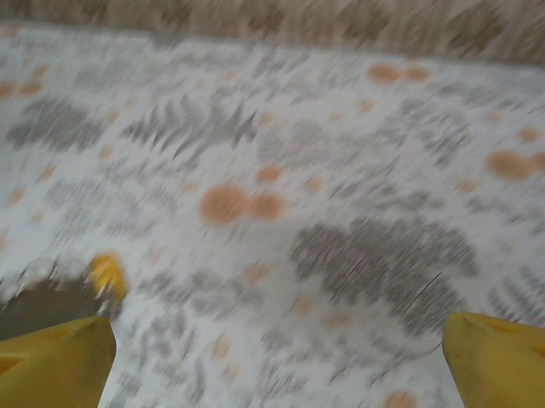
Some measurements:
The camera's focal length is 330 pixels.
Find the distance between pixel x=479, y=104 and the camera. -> 14.9 inches.
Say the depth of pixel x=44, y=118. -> 15.8 inches.
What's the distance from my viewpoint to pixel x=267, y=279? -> 10.8 inches.
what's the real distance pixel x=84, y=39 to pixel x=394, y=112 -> 18.3 inches.
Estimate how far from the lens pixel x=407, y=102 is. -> 15.2 inches.
